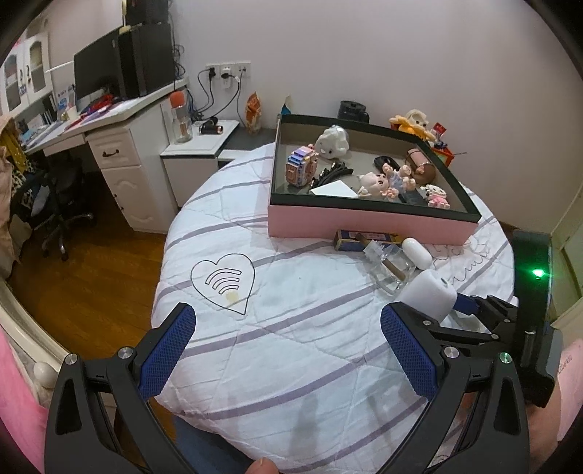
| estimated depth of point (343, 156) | 367 mm |
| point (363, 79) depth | 873 mm |
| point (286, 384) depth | 151 mm |
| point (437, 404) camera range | 40 mm |
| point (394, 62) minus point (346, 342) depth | 579 mm |
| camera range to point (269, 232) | 245 mm |
